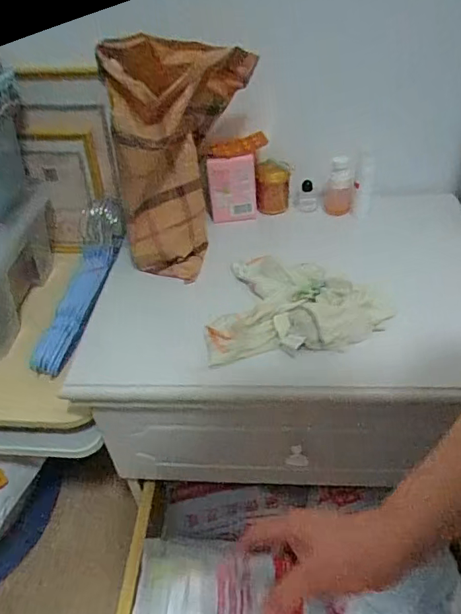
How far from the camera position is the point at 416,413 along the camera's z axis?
0.504m

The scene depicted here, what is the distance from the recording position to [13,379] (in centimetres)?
67.8

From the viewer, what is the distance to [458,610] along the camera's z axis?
0.506m

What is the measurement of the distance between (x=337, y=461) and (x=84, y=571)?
1.787 feet

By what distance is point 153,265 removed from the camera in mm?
631

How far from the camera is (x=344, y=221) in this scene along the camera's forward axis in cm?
76.3

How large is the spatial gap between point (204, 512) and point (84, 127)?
1.864 ft

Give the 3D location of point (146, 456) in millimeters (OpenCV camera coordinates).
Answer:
(-106, 190, 613)

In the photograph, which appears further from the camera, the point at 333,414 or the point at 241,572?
the point at 333,414

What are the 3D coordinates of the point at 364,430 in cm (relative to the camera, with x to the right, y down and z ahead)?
(14.8, 13.6, 53.5)

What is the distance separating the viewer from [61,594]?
0.823 m

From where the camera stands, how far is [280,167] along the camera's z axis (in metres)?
0.720

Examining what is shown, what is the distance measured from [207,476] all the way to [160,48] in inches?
20.36

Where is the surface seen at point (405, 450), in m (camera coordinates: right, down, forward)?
(0.202, 0.166, 0.558)

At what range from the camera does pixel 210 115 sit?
0.619 m

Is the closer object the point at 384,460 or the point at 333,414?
the point at 333,414

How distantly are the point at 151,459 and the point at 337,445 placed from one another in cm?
23.5

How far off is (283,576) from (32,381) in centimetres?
47.8

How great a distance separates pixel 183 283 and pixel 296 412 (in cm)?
22.7

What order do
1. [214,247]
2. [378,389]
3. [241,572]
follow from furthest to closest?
[214,247], [378,389], [241,572]

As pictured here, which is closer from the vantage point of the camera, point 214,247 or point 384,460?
point 384,460

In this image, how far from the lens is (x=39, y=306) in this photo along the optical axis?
0.774 m

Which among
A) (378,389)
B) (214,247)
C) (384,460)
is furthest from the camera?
(214,247)
